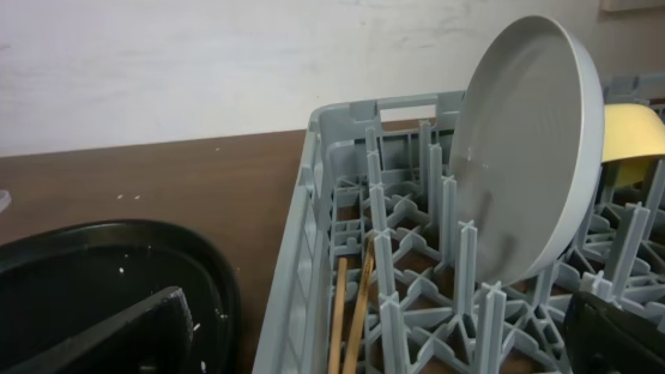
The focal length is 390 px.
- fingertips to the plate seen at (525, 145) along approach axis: 18.8 cm
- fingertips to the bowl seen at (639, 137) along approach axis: 19.0 cm
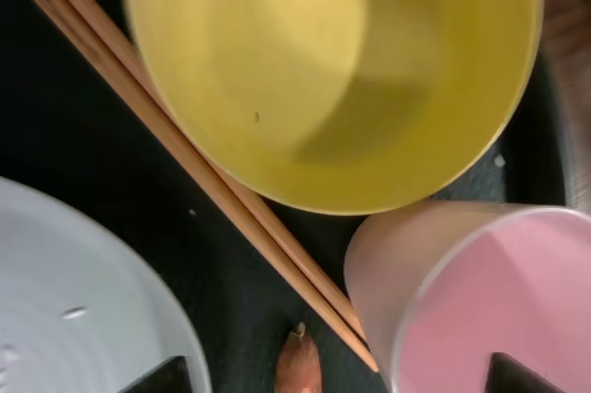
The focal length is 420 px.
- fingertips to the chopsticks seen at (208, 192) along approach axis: 8.1 cm
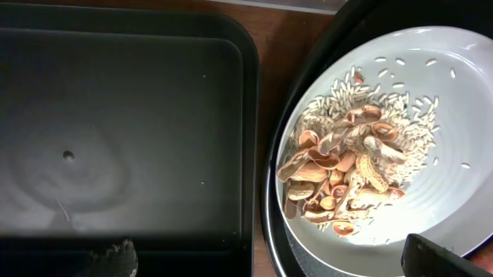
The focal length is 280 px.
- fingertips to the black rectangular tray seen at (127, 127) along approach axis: 10.7 cm
